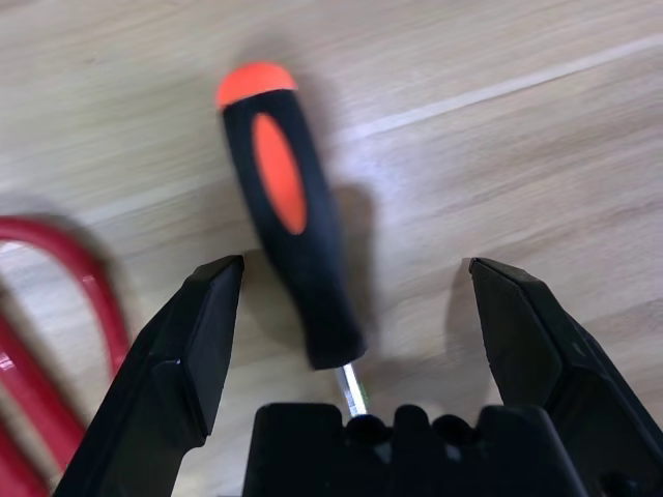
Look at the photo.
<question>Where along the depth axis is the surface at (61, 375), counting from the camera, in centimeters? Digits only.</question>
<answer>13.1</answer>
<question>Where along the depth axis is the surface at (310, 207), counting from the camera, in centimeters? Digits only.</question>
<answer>11.0</answer>
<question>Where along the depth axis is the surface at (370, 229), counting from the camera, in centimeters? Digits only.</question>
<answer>13.1</answer>
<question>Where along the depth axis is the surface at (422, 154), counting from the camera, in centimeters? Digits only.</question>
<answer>13.0</answer>
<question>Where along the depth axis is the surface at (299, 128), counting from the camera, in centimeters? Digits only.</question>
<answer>11.0</answer>
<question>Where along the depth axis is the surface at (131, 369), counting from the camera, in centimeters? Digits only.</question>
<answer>7.6</answer>
